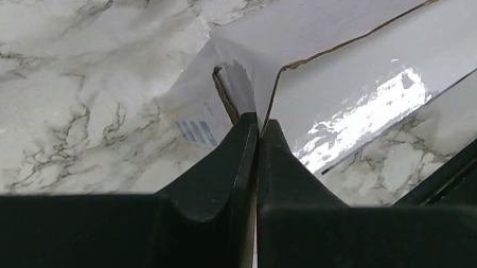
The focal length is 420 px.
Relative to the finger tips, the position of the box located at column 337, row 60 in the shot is higher.
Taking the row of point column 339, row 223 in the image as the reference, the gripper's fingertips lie above it.
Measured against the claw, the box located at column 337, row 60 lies right.
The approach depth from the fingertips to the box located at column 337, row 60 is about 39 millimeters.
